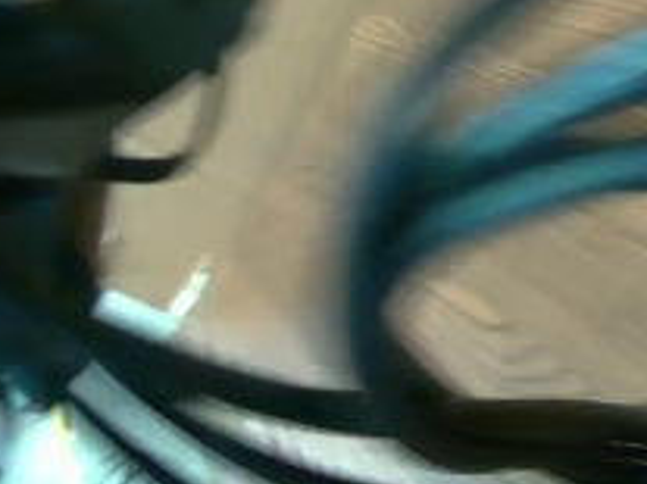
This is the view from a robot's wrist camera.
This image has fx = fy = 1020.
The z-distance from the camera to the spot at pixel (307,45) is 41.8 inches.
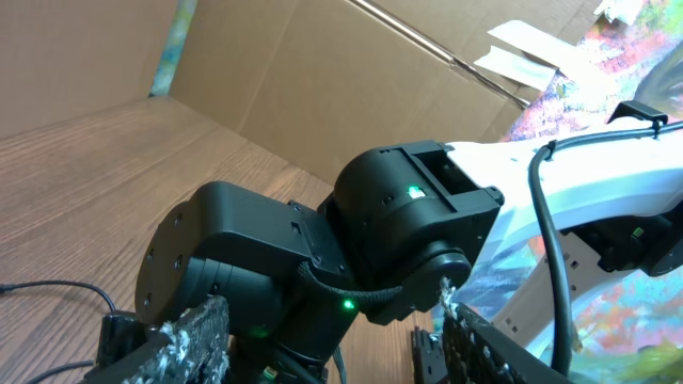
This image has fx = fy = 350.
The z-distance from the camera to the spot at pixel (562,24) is 29.7 inches.
